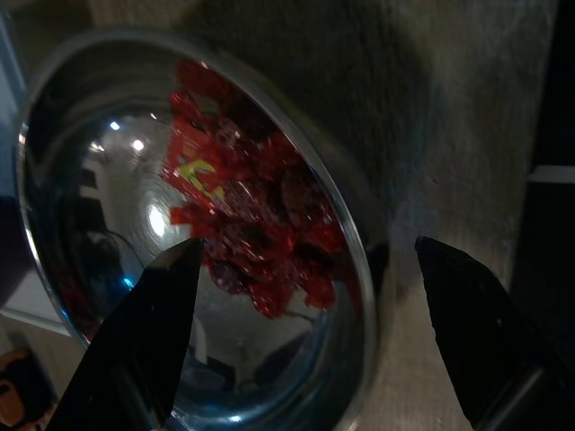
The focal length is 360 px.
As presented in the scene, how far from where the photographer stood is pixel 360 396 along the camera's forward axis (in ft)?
0.370

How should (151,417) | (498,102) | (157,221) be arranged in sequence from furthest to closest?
1. (157,221)
2. (498,102)
3. (151,417)

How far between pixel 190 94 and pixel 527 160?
12.3 centimetres

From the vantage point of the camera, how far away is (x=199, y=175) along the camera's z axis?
6.66 inches

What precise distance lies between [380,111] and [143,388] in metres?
0.116

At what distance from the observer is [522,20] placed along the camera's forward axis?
0.106 meters

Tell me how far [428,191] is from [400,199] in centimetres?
1.1

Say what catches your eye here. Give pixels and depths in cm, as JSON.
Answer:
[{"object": "steel bowl", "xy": [109, 206], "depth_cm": 19.8}]

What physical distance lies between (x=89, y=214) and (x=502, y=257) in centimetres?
20.3

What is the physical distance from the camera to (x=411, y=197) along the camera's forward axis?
0.457 ft

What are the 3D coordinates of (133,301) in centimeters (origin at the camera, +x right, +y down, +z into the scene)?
(-3.3, 1.8, 7.5)

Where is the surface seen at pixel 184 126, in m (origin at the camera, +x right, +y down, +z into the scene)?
(-0.045, -0.039, 0.154)

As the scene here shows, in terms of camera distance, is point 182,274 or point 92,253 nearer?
point 182,274

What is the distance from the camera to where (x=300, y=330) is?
0.567 ft

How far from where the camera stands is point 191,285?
9.6 centimetres

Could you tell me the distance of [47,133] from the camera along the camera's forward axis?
0.168 meters

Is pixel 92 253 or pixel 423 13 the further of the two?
pixel 92 253

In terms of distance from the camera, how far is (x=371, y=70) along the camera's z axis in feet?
0.429
